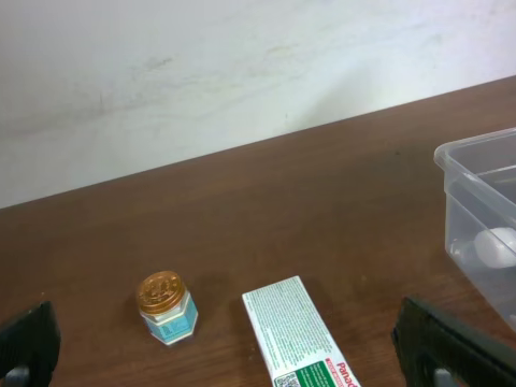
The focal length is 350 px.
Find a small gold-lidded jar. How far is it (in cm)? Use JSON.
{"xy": [162, 296], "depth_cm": 27.9}
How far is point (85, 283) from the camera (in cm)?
40.0
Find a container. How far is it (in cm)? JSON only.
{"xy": [506, 167], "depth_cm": 27.9}
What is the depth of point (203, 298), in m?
0.335
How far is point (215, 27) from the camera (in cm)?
52.1
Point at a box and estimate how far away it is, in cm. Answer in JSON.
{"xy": [301, 354], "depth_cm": 22.8}
